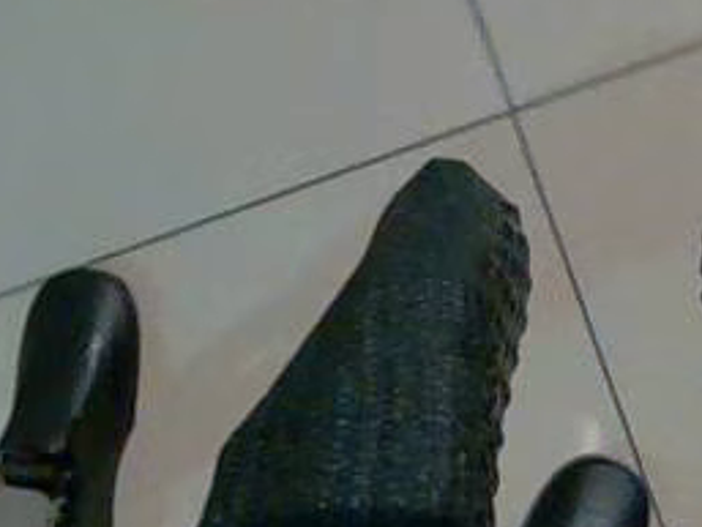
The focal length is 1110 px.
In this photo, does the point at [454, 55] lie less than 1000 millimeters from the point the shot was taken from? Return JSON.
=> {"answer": true}
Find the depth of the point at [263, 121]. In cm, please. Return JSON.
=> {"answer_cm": 70}
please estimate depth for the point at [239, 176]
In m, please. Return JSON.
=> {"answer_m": 0.70}
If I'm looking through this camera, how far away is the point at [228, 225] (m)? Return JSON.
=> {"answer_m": 0.70}
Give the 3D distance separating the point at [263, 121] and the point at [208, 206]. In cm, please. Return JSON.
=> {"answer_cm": 6}
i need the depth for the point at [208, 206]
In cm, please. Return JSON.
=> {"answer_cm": 70}
